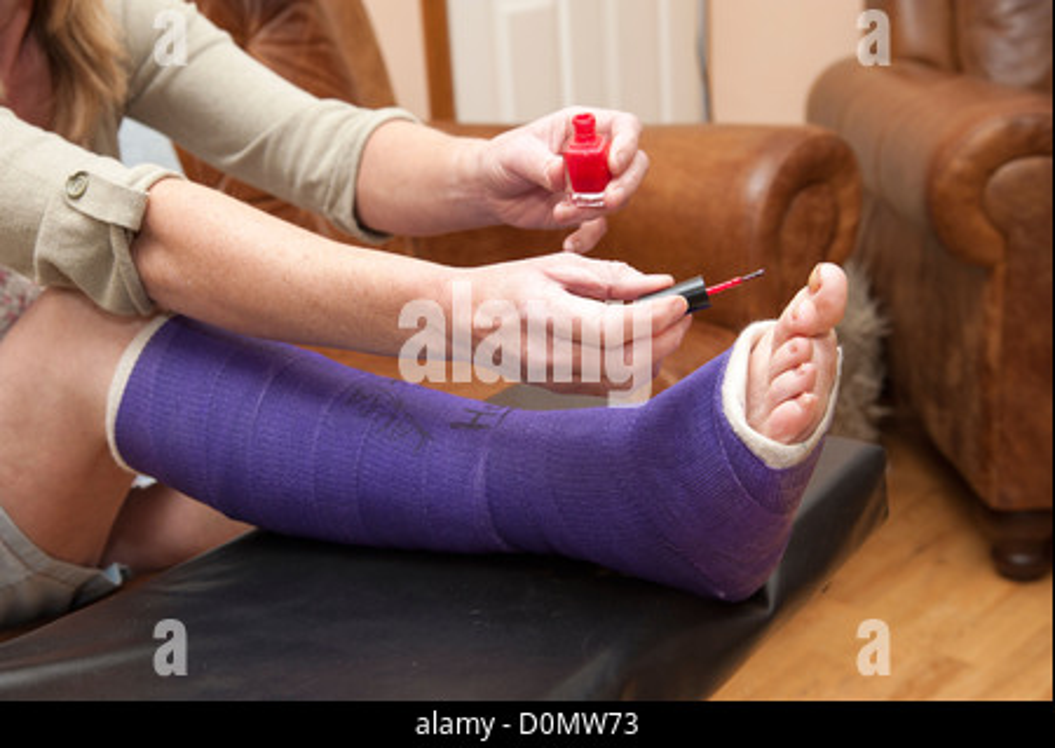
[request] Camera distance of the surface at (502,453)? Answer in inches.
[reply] Approx. 45.7 inches
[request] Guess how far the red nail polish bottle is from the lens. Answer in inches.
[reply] Approx. 45.6 inches
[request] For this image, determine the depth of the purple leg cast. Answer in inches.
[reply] Approx. 45.9 inches
